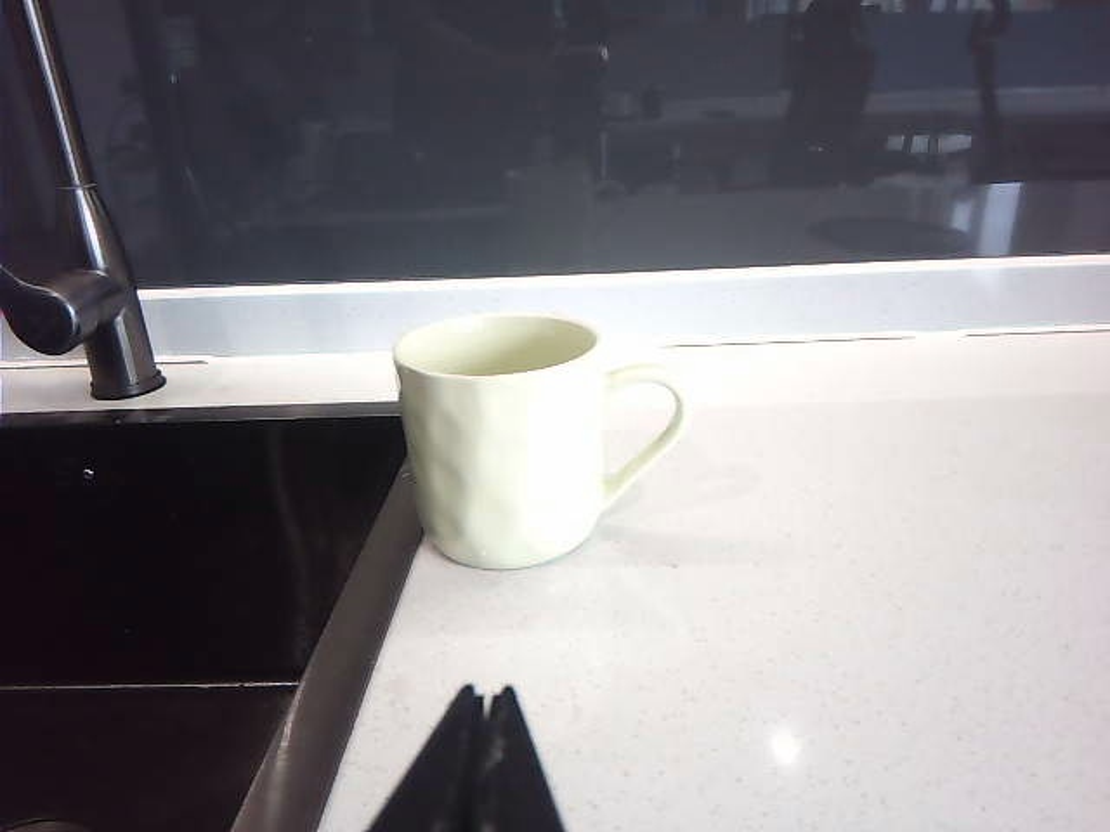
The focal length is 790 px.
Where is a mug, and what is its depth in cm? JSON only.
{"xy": [503, 390], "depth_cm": 29.9}
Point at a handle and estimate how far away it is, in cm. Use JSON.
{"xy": [642, 373], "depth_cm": 34.9}
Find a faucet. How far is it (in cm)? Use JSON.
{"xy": [87, 304], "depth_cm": 50.0}
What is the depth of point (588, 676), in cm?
27.8
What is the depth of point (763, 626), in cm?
30.0
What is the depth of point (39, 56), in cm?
48.3
